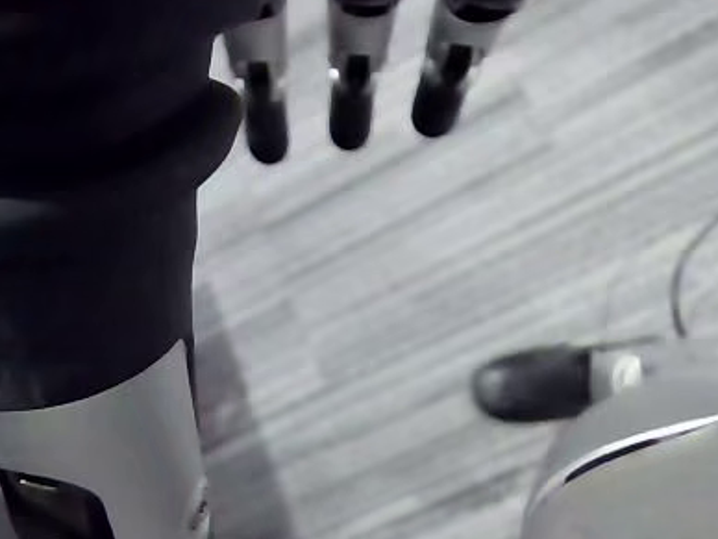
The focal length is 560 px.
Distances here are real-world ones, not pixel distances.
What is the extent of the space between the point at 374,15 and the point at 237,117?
0.062 metres

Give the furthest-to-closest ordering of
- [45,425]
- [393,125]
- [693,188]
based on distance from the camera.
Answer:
[393,125], [693,188], [45,425]

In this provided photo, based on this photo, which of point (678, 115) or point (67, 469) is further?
point (678, 115)

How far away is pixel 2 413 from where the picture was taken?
68 millimetres

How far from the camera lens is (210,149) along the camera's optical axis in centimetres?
6.4

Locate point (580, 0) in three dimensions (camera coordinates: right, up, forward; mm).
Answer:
(238, 289, 587)

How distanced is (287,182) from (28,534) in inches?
23.55

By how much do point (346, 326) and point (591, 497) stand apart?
46.1 cm

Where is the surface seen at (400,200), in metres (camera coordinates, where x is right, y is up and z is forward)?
(0.046, 0.077, 0.610)

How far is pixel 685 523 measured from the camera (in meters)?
0.123

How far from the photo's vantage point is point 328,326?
2.000 ft

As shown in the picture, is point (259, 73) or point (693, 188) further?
point (693, 188)

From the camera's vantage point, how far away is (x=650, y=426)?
167 millimetres

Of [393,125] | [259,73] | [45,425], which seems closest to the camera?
[45,425]

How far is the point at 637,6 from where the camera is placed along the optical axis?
568 mm

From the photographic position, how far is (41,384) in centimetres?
6.6

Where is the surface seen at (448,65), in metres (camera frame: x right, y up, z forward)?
(0.023, 0.052, 0.139)

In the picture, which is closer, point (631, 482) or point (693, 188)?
point (631, 482)

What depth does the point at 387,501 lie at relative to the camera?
557mm

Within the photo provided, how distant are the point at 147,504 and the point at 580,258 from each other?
52.2 centimetres

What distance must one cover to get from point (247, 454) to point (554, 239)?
0.394 meters

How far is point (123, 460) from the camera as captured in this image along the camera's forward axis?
7.7 cm

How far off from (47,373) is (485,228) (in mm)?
541
